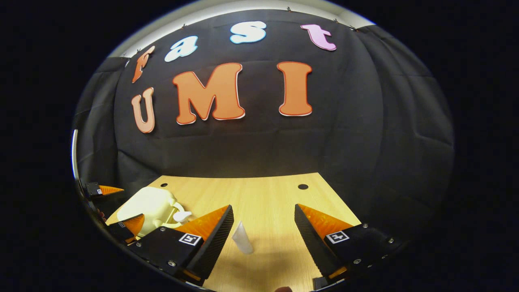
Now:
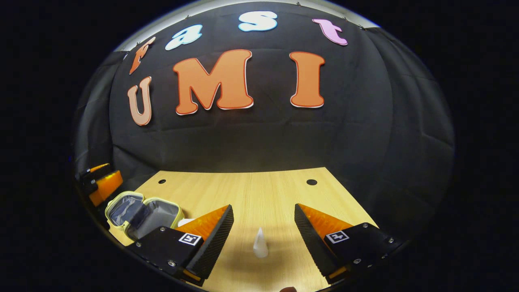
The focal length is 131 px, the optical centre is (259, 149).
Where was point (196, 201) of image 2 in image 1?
[194, 204]
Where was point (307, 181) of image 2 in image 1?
[299, 186]
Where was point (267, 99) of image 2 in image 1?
[257, 109]
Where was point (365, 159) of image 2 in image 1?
[357, 163]
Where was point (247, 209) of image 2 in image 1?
[241, 213]
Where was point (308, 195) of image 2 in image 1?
[299, 199]
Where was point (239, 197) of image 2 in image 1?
[233, 201]
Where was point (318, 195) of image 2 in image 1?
[309, 199]
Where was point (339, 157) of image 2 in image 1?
[331, 163]
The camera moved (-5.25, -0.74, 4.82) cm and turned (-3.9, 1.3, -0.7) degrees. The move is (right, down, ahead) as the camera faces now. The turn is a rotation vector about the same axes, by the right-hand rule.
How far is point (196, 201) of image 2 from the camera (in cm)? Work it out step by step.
In image 1: (194, 204)
Lens distortion: too large to triangulate
Depth ~ 49.9 cm
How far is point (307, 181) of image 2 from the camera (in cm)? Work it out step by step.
In image 1: (299, 186)
Lens distortion: too large to triangulate
Depth ~ 61.7 cm
